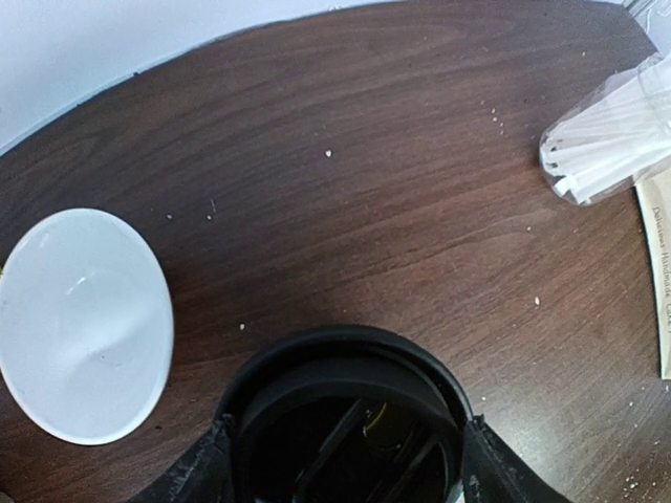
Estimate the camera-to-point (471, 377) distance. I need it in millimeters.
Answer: Around 211 mm.
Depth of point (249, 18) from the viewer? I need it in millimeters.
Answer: Around 235 mm.
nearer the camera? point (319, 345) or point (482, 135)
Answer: Point (319, 345) is closer.
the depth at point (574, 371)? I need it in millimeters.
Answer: 222 mm from the camera.
